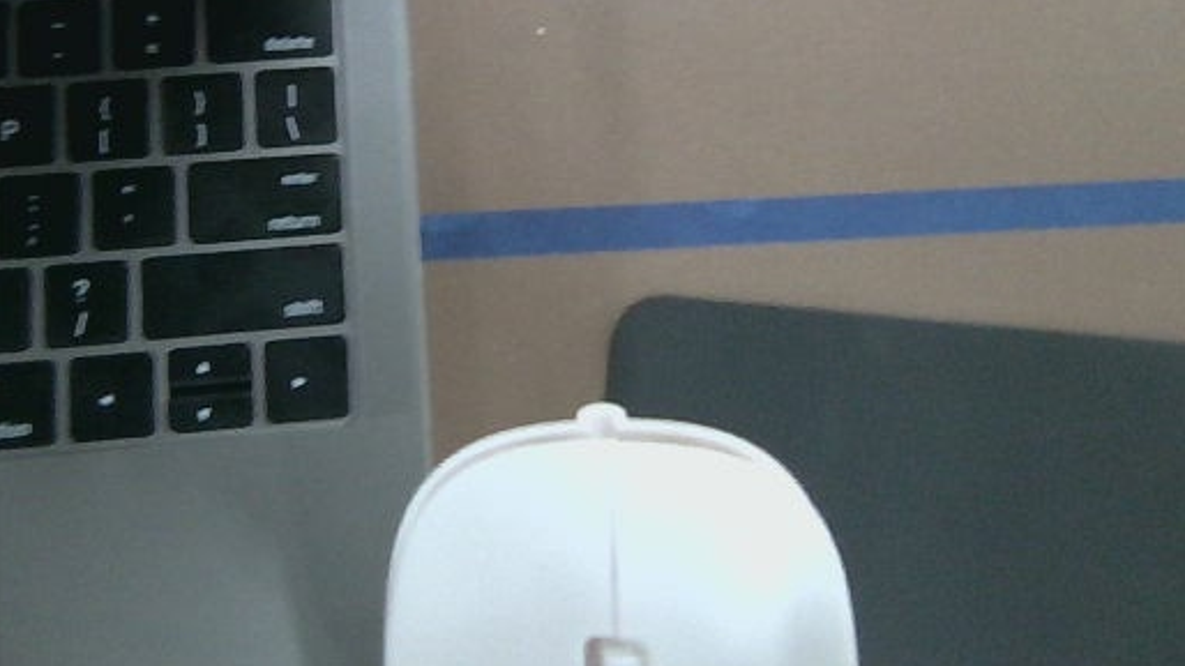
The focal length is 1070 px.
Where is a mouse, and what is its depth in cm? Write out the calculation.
Position in the image: (614, 581)
Edges: (390, 576), (844, 576)
Size in pixels = 844 - 390 = 454 px
Physical size: about 5.7 cm
Distance from the camera = focal length * physical size / size in pixels = 1070 * 5.7 / 454 = 13.4 cm
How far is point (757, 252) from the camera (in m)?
0.232
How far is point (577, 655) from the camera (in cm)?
12.8
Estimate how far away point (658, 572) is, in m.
0.129
